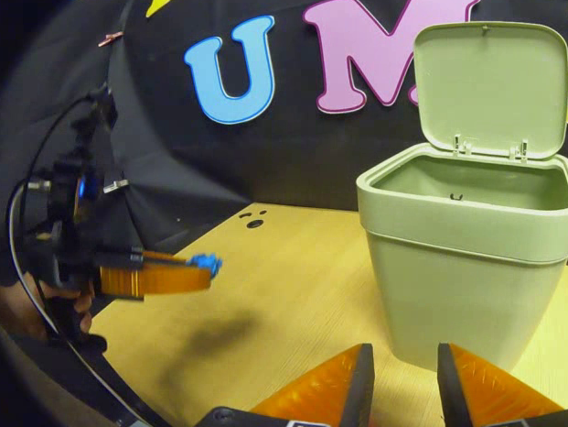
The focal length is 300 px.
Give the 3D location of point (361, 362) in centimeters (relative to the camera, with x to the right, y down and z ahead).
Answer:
(3.0, 7.9, 11.8)

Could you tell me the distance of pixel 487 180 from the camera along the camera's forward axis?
309 millimetres

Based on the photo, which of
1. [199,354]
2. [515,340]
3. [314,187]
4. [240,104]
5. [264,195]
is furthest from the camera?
[264,195]

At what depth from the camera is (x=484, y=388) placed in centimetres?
7.4

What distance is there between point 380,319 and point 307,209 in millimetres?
521

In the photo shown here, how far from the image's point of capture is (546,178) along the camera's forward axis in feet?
0.77

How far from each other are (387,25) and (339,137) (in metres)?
0.30

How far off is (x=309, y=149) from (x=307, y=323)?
0.45 metres

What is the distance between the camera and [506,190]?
29.6cm

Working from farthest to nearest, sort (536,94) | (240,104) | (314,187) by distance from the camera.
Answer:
(314,187) > (240,104) > (536,94)

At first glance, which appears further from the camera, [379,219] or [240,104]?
[240,104]

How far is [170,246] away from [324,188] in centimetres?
56.4

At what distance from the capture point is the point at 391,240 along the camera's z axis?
0.774 ft

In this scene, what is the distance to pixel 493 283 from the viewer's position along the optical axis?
17.6 centimetres

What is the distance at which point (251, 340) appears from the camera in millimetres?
460

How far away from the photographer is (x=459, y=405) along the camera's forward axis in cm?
7.0

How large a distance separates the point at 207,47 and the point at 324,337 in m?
0.77

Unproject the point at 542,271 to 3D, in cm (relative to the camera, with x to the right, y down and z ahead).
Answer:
(17.7, 4.8, 14.2)

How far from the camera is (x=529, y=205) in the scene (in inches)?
10.98

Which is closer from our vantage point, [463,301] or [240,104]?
[463,301]

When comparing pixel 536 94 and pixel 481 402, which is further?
pixel 536 94

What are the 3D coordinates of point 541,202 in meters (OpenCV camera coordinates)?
(0.314, -0.019, 0.260)

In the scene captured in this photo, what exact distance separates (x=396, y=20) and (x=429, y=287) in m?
0.50
